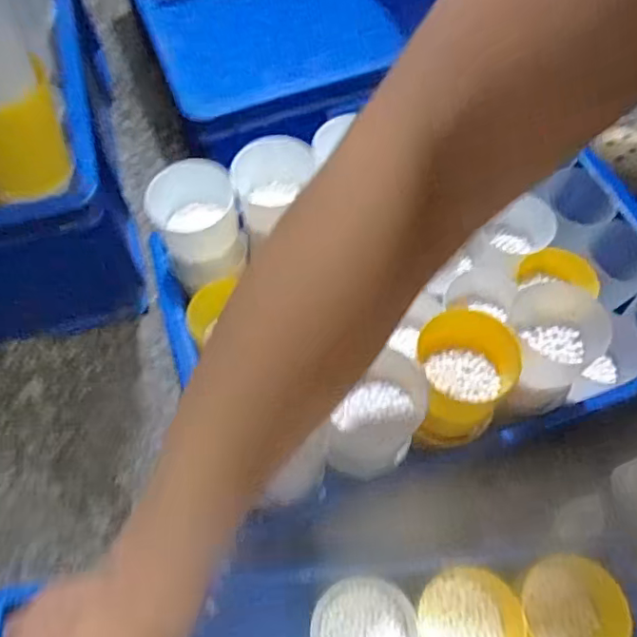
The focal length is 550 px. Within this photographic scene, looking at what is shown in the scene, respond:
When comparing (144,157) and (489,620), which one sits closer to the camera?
(489,620)

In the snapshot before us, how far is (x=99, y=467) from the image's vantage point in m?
0.477

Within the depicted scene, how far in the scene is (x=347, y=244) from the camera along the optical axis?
208 mm

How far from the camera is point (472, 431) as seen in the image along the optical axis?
0.380 m

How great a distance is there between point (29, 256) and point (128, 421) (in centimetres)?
16.7

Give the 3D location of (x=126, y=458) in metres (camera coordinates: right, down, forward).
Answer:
(-0.172, 0.127, 0.483)

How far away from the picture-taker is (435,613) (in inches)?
13.95

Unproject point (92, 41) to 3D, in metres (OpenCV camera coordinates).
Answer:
(-0.287, -0.350, 0.718)

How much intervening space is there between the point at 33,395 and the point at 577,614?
18.72 inches

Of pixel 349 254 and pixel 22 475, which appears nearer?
pixel 349 254

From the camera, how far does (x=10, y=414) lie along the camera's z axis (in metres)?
0.491

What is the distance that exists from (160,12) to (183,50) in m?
0.056

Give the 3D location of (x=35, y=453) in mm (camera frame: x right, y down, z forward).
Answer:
(-249, 120, 475)

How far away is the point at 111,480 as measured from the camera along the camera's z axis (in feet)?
1.552

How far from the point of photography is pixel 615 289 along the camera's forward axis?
0.444m

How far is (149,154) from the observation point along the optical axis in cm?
67.1

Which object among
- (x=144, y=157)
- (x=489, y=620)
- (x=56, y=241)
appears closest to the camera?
(x=489, y=620)

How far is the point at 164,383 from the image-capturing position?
52.0 cm

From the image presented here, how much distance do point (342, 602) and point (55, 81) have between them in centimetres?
47.3

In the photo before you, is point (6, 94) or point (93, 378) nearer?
point (6, 94)

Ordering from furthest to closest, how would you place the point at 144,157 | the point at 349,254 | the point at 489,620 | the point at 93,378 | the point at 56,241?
the point at 144,157 > the point at 93,378 > the point at 56,241 > the point at 489,620 > the point at 349,254

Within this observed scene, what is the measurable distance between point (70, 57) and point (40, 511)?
406 millimetres
